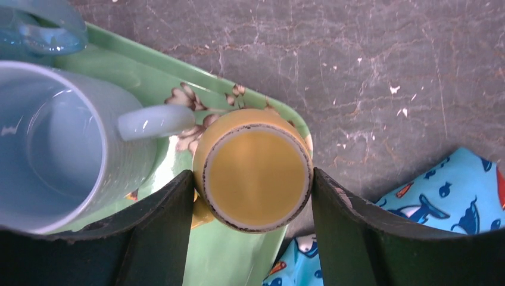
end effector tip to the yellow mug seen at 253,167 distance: 3.3 centimeters
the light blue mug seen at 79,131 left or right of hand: left
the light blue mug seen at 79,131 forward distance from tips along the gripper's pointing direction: 6.0 centimeters
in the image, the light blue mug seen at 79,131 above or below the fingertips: above
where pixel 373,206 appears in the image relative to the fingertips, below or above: below
